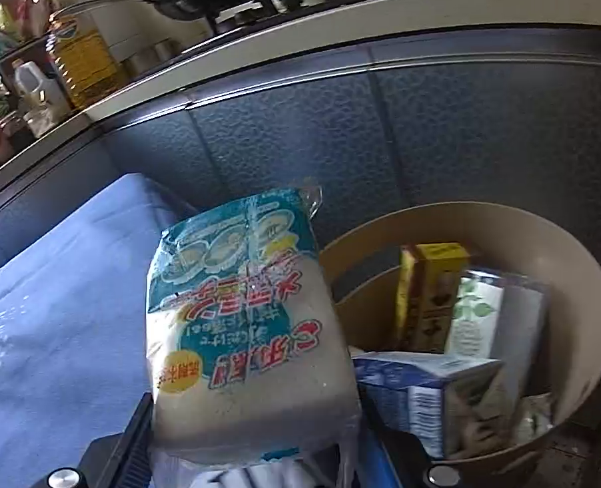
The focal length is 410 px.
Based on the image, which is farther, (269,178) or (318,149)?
(269,178)

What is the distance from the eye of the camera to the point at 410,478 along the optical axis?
2.91 inches

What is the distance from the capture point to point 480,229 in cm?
30.1

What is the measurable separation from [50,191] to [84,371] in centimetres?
81.3

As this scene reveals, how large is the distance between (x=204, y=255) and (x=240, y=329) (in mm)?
38

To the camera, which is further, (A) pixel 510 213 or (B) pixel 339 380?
(A) pixel 510 213

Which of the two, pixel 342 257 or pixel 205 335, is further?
pixel 342 257

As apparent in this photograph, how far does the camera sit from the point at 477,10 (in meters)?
0.34

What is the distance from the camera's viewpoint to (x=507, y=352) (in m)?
0.23

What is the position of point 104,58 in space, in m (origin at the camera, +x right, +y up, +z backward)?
(-0.573, 0.593, -1.066)

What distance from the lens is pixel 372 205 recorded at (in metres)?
0.61

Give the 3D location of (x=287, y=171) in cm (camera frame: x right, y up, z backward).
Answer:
(-2.0, 12.0, -67.2)

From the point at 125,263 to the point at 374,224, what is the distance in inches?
7.83

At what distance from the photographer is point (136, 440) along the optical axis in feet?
0.28

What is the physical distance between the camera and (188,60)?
61.1 cm

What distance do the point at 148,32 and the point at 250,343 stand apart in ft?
4.63

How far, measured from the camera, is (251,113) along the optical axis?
0.63 meters

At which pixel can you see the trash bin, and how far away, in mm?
[576, 311], 223 mm
